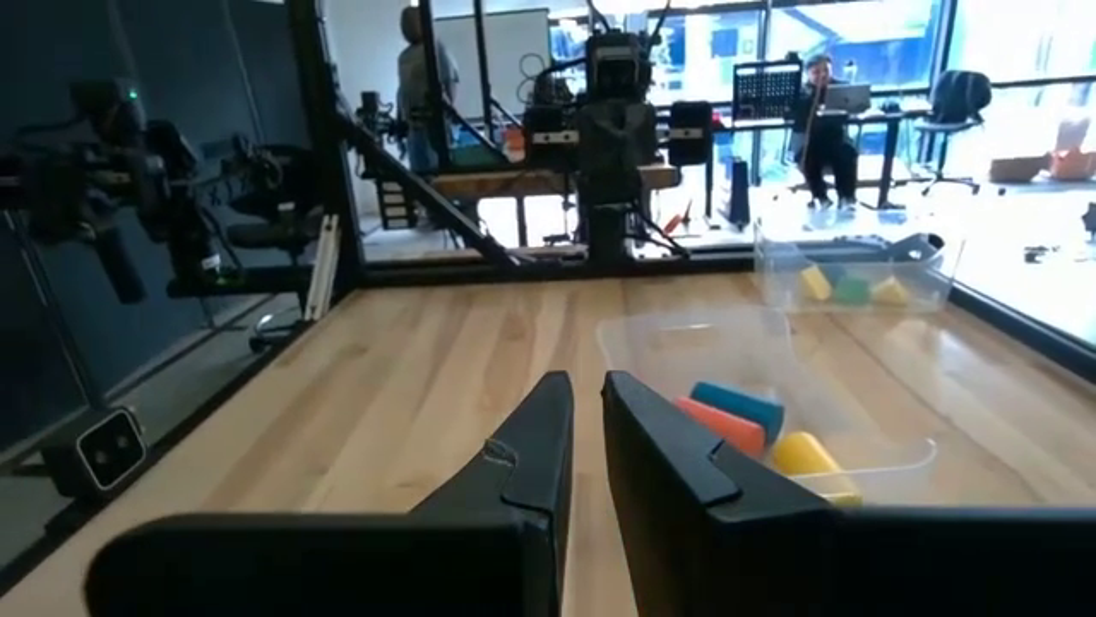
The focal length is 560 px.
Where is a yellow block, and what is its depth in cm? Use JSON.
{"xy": [800, 456], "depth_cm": 32.8}
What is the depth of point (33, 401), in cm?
202.0
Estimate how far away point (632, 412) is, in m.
0.09
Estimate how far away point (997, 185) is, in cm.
407.4
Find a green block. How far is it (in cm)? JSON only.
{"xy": [853, 288], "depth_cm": 60.6}
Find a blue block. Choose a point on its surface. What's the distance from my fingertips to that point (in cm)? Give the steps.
Where the fingertips would meet: pixel (601, 401), depth ≈ 10.9 cm
Blue block: pixel (744, 405), depth ≈ 38.4 cm
Ahead = object depth - fingertip depth = 38.4 - 10.9 = 27.5 cm
Right of the fingertips ≈ 12.5 cm
Down from the fingertips ≈ 5.0 cm
Straight-line distance = √(ahead² + right² + down²) = √(27.5² + 12.5² + 5.0²) = 30.6 cm
